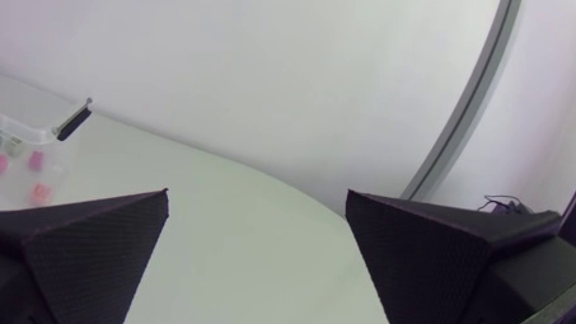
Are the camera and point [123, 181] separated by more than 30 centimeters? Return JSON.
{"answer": true}

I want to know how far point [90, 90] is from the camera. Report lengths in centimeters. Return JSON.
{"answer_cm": 62.1}

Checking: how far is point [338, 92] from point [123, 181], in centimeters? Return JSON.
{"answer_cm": 56.9}

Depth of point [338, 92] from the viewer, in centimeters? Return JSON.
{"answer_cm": 75.1}

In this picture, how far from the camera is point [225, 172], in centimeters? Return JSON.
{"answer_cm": 71.5}

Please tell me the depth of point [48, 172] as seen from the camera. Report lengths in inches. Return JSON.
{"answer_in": 16.0}

